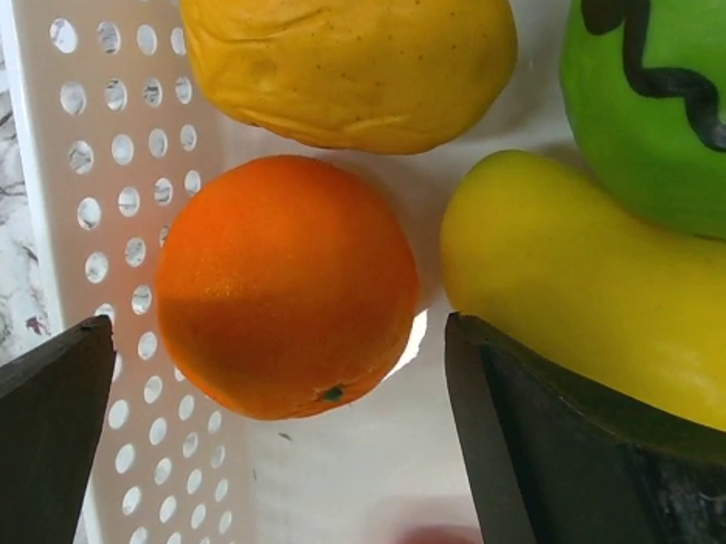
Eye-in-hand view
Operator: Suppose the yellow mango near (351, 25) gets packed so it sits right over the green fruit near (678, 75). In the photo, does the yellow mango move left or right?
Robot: right
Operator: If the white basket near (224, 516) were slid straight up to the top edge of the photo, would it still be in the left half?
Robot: yes
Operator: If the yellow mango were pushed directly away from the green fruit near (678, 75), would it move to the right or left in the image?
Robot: left
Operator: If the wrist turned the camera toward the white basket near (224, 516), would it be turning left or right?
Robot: left
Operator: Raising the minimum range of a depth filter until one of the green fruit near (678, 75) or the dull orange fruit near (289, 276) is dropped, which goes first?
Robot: the green fruit
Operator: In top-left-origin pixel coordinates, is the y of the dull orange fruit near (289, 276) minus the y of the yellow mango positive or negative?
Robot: positive
